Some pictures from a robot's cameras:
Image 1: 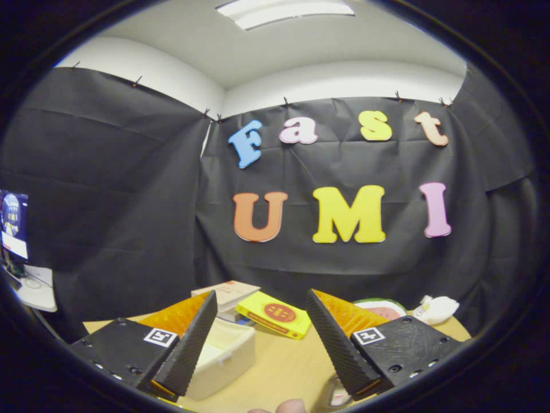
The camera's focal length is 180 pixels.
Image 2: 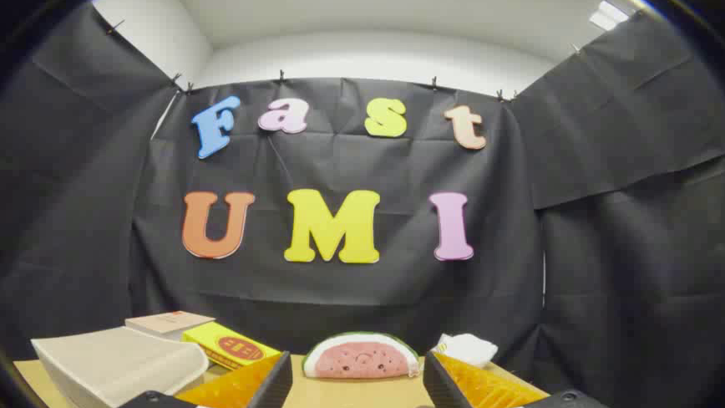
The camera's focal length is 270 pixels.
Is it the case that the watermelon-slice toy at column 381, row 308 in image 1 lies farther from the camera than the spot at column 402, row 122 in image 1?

No

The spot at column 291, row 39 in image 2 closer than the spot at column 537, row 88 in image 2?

No

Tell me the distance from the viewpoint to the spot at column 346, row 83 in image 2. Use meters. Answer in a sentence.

I'd estimate 1.241 m.

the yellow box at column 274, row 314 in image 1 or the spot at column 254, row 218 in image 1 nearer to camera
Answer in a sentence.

The yellow box at column 274, row 314 in image 1 is closer to the camera.

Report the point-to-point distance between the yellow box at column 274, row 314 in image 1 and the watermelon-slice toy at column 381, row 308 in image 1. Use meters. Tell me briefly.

Roughly 0.380 m in a straight line.

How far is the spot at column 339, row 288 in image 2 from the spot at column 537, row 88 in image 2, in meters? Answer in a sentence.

It comes to 1.362 m.

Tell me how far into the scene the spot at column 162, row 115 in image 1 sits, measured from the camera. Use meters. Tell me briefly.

About 0.930 m.

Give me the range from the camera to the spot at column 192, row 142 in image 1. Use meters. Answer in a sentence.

The camera is 1.171 m from the spot at column 192, row 142 in image 1.

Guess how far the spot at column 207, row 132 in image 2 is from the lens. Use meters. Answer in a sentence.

Its depth is about 1.124 m.

